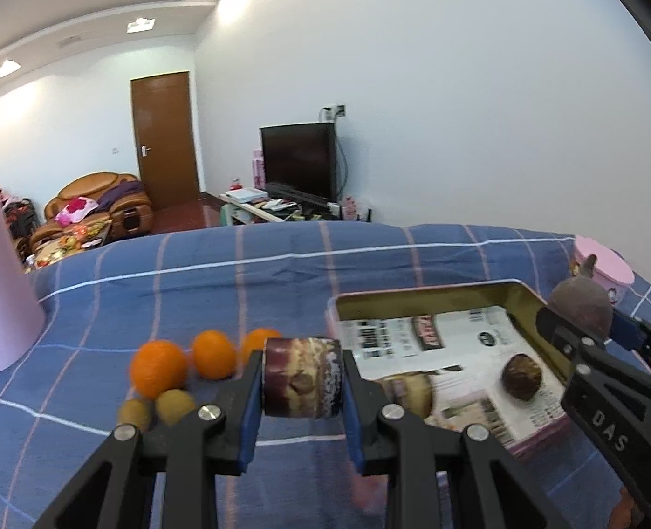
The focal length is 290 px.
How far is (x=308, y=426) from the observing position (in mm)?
161

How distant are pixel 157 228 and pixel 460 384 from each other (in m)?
3.420

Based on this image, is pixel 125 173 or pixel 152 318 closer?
pixel 152 318

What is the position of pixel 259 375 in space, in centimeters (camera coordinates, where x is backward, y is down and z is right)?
(-9.5, 4.0, -2.3)

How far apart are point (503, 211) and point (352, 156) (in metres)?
0.863

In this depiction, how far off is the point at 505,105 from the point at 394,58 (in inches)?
22.93

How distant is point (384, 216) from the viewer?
1.456 metres

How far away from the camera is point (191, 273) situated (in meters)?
0.264

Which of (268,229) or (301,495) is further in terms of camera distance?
(268,229)

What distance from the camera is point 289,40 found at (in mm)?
1570

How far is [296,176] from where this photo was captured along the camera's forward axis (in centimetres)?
172.3

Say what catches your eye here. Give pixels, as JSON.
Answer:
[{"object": "mottled purple fruit", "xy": [582, 306]}]

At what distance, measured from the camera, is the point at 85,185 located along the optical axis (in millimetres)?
2502

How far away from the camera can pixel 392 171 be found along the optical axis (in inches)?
52.43

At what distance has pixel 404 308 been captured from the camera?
237 mm

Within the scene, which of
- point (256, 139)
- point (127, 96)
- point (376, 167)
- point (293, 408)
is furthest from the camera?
point (127, 96)

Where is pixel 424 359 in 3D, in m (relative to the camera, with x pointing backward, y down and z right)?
(-0.213, 0.075, 0.081)

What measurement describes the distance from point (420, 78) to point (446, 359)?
1.268m
